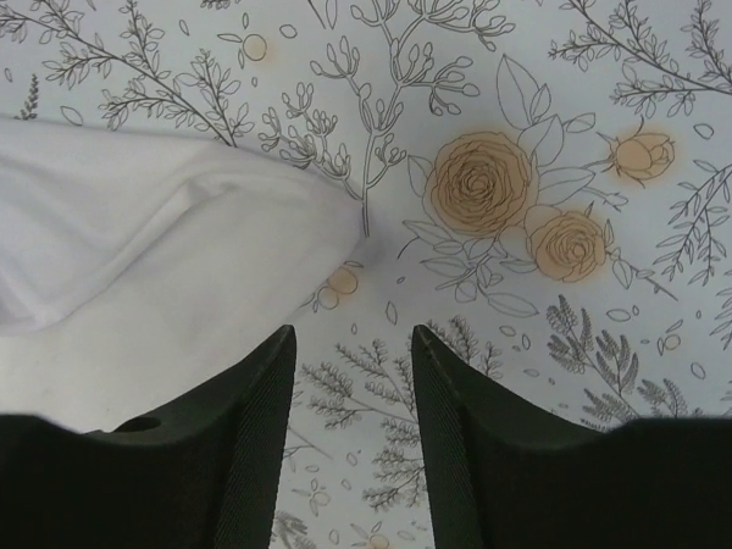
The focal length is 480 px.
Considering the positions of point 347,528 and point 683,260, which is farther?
point 347,528

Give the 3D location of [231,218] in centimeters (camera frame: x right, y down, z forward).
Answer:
(-5.5, -2.3, 19.5)

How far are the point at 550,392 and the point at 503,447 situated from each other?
15.6cm

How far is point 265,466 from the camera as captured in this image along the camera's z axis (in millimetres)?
105

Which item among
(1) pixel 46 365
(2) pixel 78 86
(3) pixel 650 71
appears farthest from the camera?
(1) pixel 46 365

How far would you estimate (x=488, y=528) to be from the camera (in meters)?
0.065

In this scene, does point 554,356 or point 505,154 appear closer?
point 505,154

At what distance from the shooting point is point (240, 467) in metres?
0.083

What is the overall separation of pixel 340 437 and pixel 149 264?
0.380 ft

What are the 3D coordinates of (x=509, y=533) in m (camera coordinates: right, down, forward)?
(0.018, 0.033, 0.061)

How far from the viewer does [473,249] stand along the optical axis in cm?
18.7

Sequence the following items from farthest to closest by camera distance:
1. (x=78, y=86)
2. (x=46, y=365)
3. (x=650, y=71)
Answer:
(x=46, y=365) → (x=78, y=86) → (x=650, y=71)

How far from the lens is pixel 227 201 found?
0.193m

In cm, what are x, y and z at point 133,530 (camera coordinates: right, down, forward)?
(-2.6, 2.8, 5.2)

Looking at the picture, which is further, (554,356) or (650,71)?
(554,356)

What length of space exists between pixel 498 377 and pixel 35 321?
21.5cm

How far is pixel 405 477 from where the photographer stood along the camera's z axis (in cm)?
22.4

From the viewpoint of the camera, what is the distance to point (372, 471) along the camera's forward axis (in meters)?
0.225

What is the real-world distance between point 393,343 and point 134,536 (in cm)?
15.6

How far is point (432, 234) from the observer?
187 millimetres

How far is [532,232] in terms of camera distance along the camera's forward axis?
18.2 cm

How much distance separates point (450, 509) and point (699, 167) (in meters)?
0.151
